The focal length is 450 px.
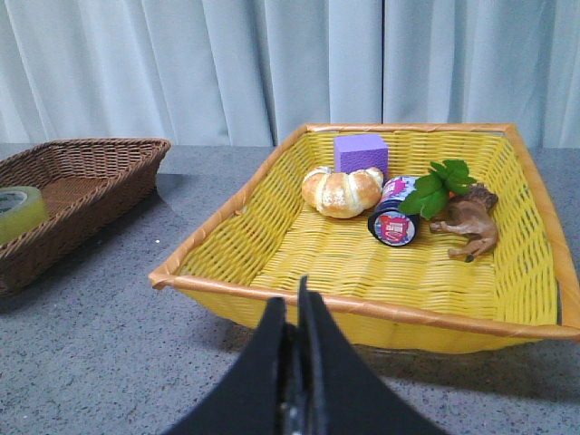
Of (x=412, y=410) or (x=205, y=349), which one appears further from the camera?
(x=205, y=349)

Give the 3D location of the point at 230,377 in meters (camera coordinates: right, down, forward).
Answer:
(-0.010, 0.029, 0.077)

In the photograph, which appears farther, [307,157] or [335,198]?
[307,157]

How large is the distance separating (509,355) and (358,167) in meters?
0.273

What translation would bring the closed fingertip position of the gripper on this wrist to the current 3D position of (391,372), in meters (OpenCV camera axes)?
(0.073, 0.089, 0.213)

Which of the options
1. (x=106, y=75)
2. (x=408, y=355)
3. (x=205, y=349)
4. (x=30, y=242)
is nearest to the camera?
(x=408, y=355)

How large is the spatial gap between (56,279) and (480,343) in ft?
1.370

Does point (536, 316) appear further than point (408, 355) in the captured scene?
No

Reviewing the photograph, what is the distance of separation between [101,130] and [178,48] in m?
0.267

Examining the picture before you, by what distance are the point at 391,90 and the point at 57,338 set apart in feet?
1.858

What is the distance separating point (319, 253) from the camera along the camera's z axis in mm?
466

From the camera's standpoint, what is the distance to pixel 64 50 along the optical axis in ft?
2.787

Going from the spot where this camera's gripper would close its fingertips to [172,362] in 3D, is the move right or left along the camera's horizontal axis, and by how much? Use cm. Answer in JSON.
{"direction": "left", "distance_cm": 9.5}

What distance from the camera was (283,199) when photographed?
21.13 inches

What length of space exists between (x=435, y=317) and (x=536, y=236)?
148mm

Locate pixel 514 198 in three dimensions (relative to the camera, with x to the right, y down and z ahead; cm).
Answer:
(22.1, -0.8, 43.8)

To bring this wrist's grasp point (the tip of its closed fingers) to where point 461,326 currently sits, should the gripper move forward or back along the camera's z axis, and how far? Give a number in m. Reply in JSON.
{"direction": "forward", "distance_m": 0.157}

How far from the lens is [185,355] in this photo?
36.5cm

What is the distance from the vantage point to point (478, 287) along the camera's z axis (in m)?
0.393

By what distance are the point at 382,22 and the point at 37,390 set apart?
624 mm

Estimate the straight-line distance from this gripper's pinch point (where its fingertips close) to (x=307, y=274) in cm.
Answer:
32.0

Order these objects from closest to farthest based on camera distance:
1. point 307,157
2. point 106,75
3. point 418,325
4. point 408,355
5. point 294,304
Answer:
point 294,304, point 418,325, point 408,355, point 307,157, point 106,75

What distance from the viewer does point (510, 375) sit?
318mm

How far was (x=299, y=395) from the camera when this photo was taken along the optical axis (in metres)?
0.102

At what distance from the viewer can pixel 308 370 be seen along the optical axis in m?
0.085

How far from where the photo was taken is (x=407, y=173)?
1.992 ft

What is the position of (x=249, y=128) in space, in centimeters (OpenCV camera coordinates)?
(-6.8, -14.3, 80.7)
